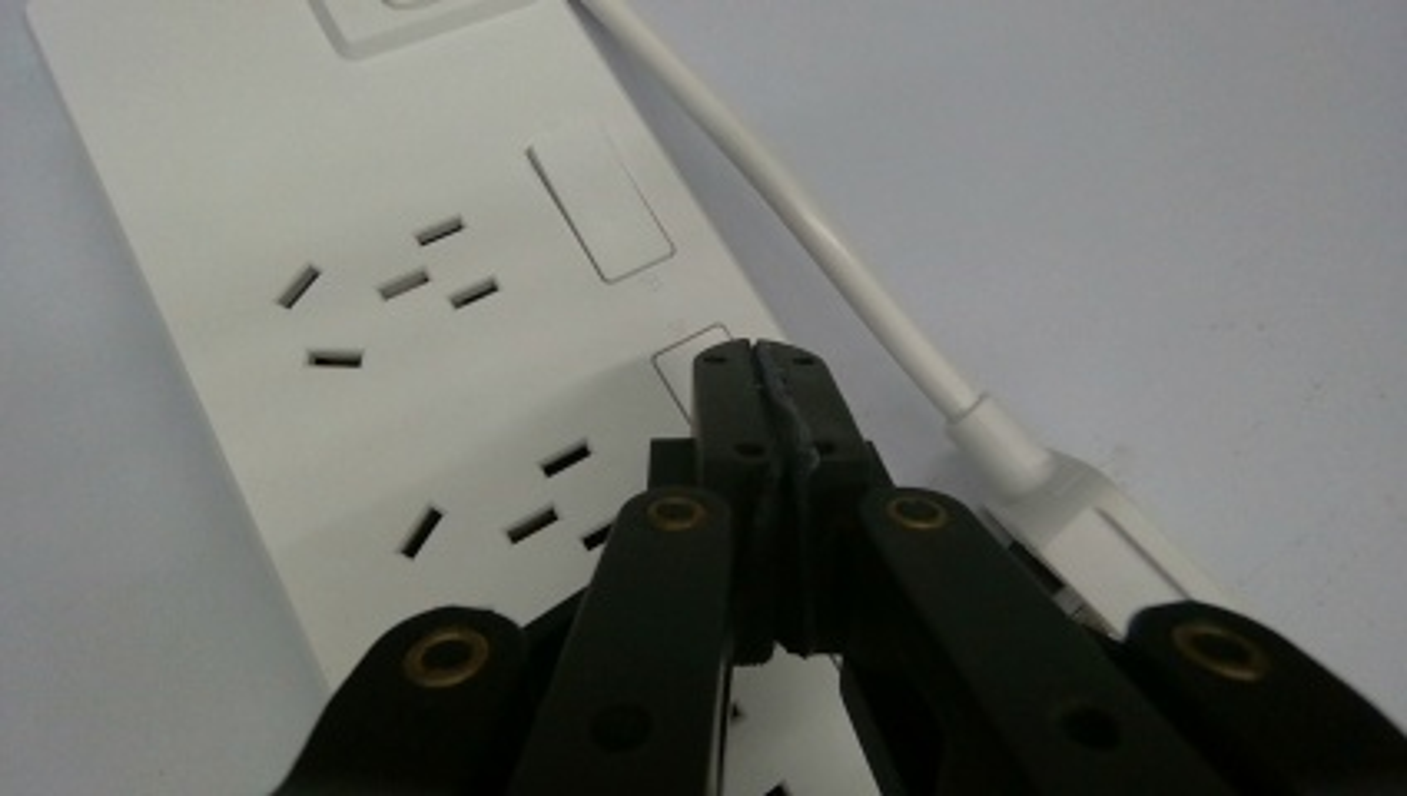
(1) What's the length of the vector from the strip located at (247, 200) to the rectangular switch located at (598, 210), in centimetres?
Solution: 5.7 cm
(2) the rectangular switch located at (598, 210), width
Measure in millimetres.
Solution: 14 mm
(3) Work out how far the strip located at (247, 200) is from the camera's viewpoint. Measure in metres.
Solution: 0.116 m
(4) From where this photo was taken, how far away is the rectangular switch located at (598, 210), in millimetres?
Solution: 125 mm
